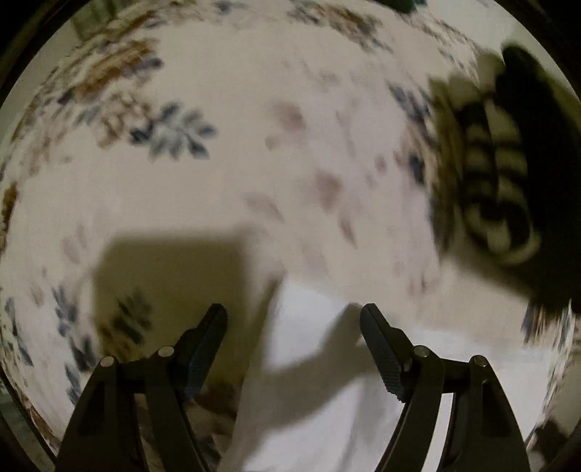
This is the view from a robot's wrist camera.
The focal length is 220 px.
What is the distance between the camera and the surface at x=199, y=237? Approx. 4.7 in
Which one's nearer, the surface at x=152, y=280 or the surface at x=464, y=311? The surface at x=152, y=280
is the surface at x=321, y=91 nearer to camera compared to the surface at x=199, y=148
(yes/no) No
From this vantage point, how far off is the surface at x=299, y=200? Approx. 5.6 in
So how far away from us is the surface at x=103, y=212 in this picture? Approx. 4.3 in
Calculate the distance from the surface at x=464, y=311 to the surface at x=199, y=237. Approx. 8.2 in
